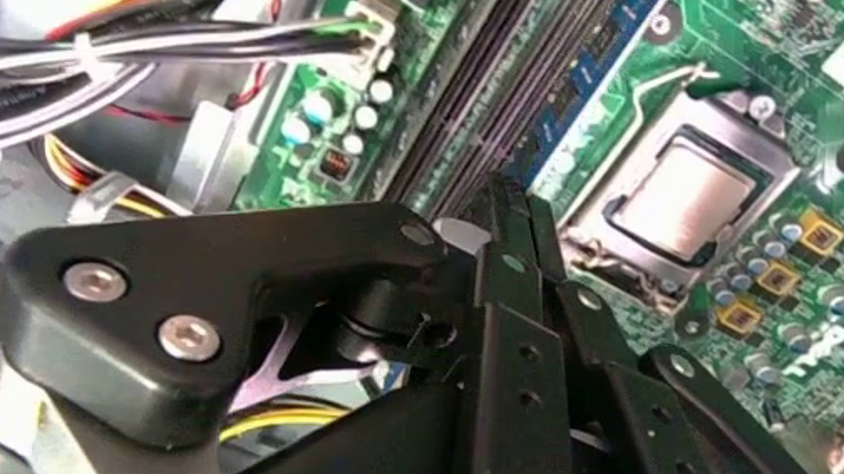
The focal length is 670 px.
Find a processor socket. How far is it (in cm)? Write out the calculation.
Pixel: (689, 180)
Edge pixels: (601, 276), (746, 116)
Size in the image = √((746 − 601)² + (276 − 116)²) = 216 px
Real size ≈ 6.5 cm
Depth = focal length × real size ÷ size in the image = 670 × 6.5 ÷ 216 = 20.2 cm
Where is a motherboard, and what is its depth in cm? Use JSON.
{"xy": [737, 82], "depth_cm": 18.5}
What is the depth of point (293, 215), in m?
0.11
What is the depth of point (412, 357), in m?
0.11
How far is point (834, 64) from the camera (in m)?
0.18
